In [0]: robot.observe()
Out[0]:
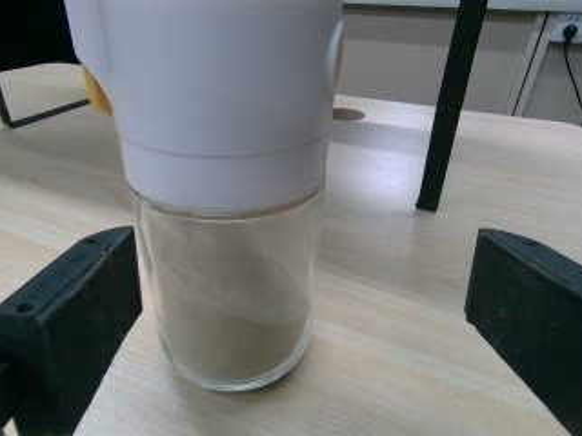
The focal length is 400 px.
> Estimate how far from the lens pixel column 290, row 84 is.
85 mm
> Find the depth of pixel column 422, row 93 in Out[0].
1389 mm
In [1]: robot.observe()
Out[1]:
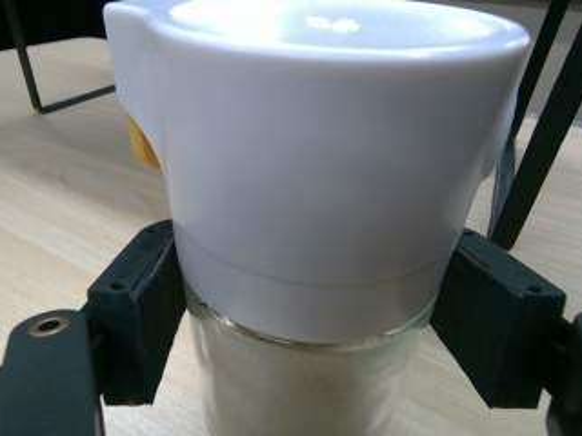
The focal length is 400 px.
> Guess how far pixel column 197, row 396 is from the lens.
142 mm
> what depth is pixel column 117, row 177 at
270 mm
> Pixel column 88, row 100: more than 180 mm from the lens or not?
yep
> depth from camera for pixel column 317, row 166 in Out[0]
104 mm
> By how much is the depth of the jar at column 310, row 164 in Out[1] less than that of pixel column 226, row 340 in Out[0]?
74 mm
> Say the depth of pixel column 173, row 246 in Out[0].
103 mm
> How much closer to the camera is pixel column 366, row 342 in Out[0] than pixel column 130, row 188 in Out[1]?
95 mm
